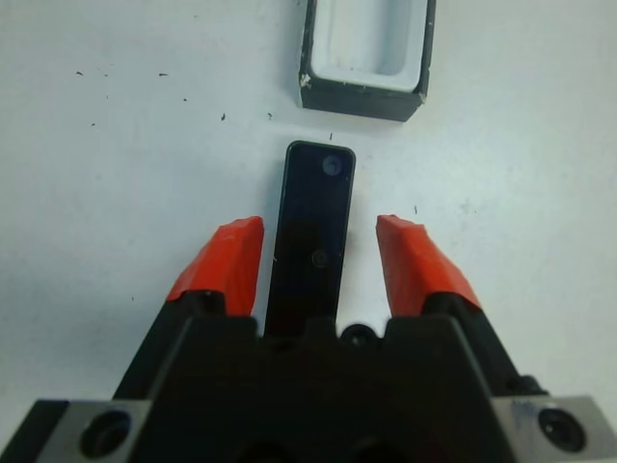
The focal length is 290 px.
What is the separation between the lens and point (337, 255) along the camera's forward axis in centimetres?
11.3

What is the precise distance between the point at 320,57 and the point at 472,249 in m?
0.101

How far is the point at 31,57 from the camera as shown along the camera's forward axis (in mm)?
116

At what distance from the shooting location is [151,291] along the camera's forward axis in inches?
4.77

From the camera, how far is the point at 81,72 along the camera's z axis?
118 millimetres

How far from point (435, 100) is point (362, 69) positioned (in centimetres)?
3.5

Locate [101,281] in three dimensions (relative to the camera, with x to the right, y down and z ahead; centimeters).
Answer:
(-9.0, 1.3, 12.0)

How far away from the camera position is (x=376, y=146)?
0.412ft

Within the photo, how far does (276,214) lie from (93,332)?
9.1 cm

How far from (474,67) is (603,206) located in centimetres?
8.8

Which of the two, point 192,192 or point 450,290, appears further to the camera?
point 192,192

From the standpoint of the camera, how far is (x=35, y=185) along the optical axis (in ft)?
0.385

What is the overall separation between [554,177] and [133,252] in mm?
189

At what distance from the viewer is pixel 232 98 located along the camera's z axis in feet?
0.399

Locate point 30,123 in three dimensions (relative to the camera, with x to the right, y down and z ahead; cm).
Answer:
(-12.0, -5.3, 11.7)

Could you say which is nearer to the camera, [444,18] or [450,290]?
[450,290]

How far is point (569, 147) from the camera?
13.0 centimetres

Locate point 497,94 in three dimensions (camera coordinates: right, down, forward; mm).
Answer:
(81, -70, 128)

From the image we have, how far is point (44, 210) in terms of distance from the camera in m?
0.118

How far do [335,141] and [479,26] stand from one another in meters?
0.084
